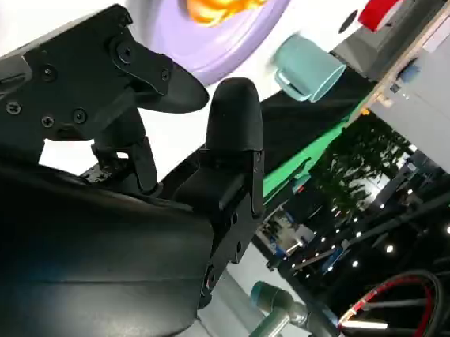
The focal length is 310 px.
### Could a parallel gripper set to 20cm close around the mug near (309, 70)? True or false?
True

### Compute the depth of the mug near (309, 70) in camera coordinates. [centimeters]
Approx. 47.5cm

